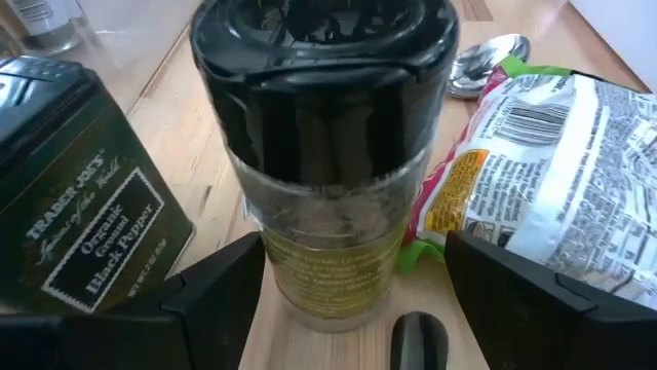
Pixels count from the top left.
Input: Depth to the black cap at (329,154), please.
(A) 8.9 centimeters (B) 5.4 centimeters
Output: (B) 5.4 centimeters
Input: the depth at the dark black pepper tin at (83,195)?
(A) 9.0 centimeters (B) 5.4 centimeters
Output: (A) 9.0 centimeters
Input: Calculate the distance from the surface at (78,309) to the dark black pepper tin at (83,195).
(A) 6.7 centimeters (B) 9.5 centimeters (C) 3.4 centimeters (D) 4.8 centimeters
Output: (C) 3.4 centimeters
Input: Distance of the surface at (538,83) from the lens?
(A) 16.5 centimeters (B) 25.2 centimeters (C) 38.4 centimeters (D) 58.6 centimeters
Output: (A) 16.5 centimeters
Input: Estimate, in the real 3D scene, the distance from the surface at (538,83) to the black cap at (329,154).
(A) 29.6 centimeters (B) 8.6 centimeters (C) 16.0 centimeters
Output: (C) 16.0 centimeters
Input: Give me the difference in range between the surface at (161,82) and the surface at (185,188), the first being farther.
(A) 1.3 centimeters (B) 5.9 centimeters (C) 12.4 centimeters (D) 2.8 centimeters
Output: (B) 5.9 centimeters
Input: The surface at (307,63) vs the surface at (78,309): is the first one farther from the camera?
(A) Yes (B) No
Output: (B) No
